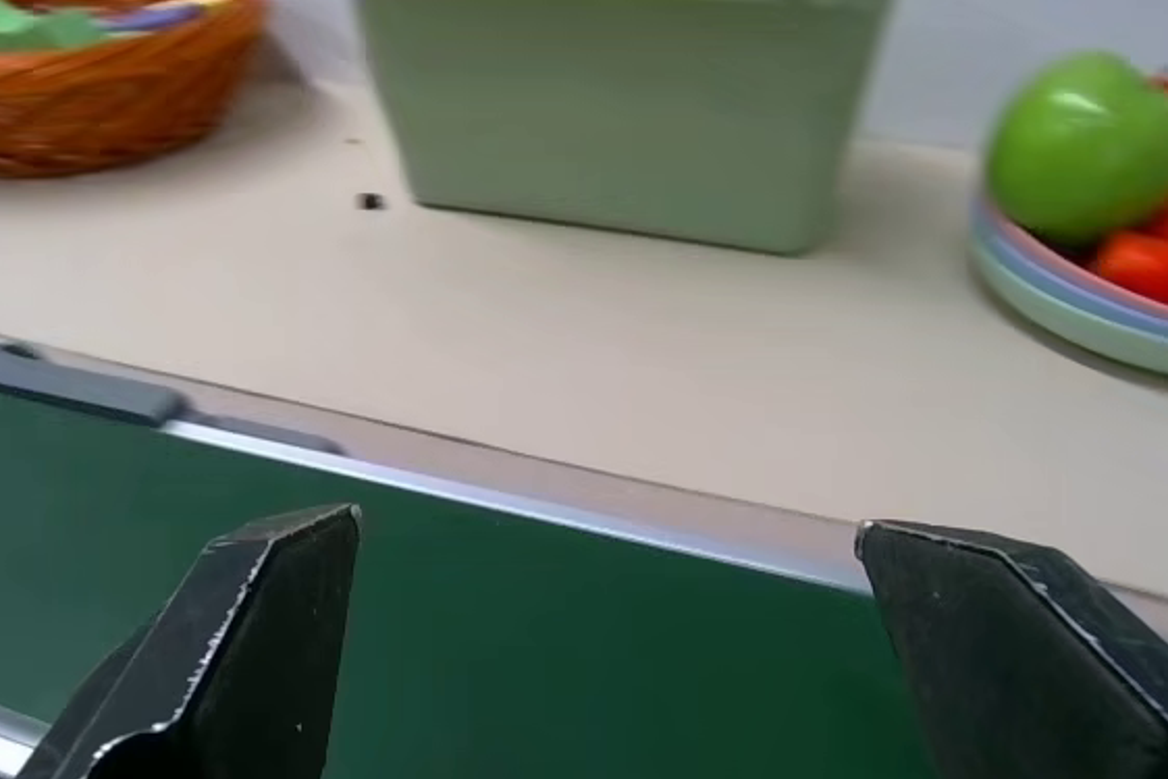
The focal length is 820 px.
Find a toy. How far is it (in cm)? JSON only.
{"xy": [1094, 148], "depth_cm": 31.1}
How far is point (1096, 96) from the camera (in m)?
0.31
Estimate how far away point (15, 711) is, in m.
0.17
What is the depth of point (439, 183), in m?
0.41
